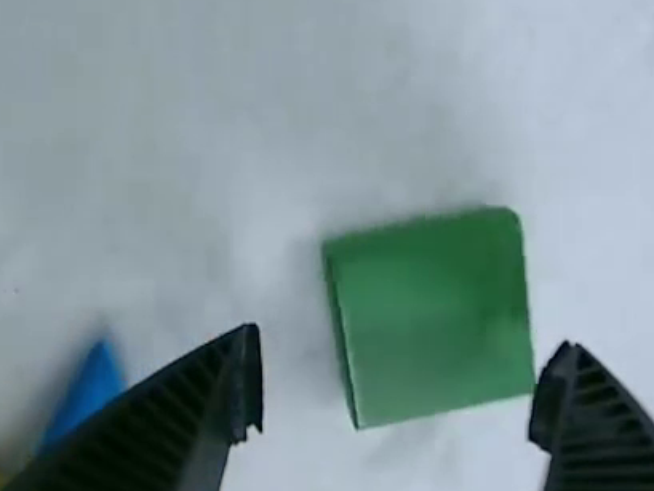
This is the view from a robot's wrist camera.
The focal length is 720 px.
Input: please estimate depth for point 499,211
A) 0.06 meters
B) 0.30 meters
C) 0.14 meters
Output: C
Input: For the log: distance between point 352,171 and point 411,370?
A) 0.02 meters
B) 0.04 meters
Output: B
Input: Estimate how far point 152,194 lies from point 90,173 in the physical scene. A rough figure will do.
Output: 0.01 meters.
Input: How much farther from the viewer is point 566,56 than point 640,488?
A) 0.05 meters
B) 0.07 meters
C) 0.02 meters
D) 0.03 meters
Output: A
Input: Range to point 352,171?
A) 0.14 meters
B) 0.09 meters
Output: A
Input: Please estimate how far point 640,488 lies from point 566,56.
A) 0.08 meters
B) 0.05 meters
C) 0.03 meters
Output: A
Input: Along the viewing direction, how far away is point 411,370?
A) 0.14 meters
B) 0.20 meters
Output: A
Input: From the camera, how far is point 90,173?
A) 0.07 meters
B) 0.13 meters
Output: B
